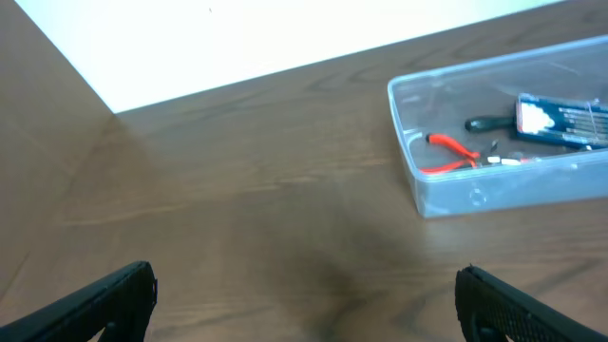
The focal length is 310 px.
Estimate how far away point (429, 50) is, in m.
0.630
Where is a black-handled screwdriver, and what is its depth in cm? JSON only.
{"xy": [480, 123], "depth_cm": 45.0}
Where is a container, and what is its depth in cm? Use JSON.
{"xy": [440, 96], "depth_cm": 44.5}
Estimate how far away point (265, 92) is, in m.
0.677
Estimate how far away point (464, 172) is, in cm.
32.2
